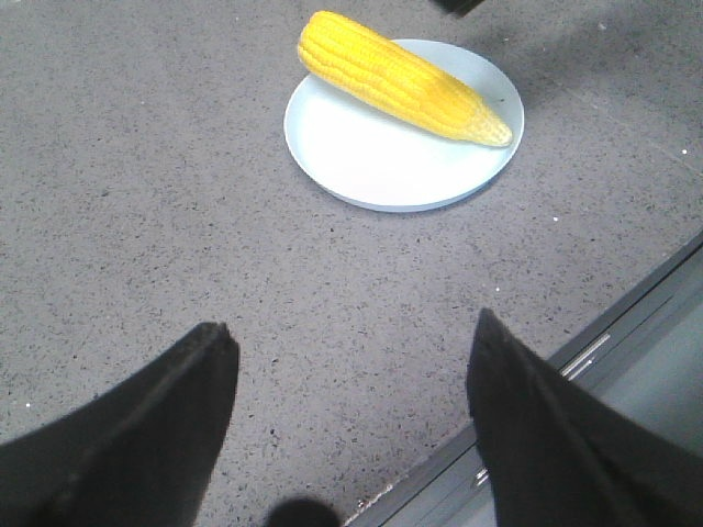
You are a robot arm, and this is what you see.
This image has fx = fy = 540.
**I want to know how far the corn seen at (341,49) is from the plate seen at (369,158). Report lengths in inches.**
3.3 inches.

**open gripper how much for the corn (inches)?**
1.8 inches.

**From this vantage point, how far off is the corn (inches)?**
16.1 inches.

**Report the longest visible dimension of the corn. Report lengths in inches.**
7.0 inches.

